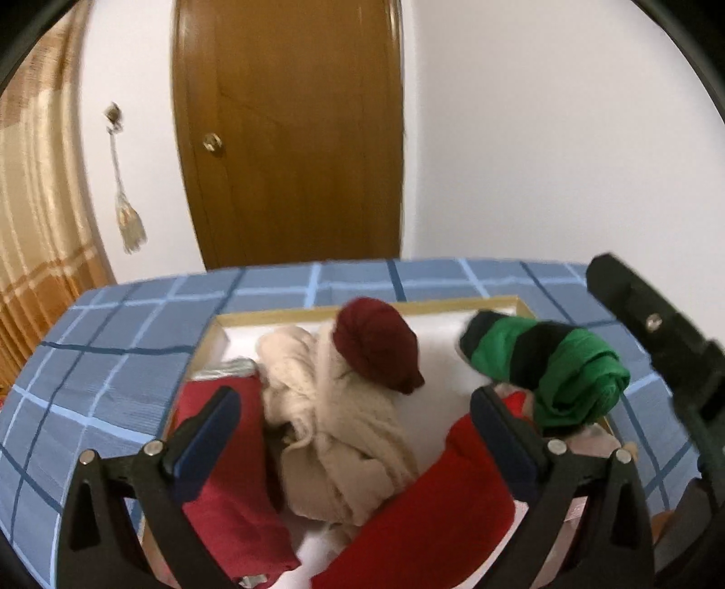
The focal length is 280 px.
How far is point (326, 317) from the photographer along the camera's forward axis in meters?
0.248

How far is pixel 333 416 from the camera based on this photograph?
0.431 ft

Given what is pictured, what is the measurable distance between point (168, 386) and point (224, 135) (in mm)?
934

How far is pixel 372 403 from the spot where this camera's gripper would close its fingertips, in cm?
2.1

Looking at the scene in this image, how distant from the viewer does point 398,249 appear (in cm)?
133.2

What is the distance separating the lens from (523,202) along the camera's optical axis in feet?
2.145

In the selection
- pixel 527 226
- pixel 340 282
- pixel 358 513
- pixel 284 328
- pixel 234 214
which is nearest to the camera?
pixel 358 513

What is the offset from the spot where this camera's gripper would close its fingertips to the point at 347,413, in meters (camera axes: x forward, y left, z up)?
(0.003, 0.003, -0.017)

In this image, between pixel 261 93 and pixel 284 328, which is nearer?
pixel 284 328

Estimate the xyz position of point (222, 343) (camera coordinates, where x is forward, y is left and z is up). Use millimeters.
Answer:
(238, 124, -31)

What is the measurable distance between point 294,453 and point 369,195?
1145 mm

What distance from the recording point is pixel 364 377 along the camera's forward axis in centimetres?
15.2

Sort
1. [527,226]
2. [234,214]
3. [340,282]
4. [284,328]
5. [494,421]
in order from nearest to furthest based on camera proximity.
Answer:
[494,421] < [284,328] < [340,282] < [527,226] < [234,214]

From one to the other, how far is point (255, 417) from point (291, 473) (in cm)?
4.0

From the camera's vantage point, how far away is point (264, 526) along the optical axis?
0.305 feet

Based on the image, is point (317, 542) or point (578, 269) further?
point (578, 269)

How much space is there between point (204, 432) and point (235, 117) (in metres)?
1.047

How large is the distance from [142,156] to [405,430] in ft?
3.687

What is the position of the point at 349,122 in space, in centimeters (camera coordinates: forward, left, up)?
(90.4, 1.8, 72.9)

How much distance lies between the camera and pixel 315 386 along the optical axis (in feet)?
0.465

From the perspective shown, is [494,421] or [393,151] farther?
[393,151]

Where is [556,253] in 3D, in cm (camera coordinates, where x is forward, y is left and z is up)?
(59.3, -54.4, 15.3)

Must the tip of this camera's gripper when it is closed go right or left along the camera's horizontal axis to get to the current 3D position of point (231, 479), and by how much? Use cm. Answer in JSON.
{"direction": "left", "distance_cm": 5.9}

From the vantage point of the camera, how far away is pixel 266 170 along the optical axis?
0.904 metres

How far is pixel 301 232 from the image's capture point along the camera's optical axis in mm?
1099

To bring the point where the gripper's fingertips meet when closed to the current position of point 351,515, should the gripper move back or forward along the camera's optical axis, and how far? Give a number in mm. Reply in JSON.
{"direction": "back", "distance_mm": 25}

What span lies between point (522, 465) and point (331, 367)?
111 mm
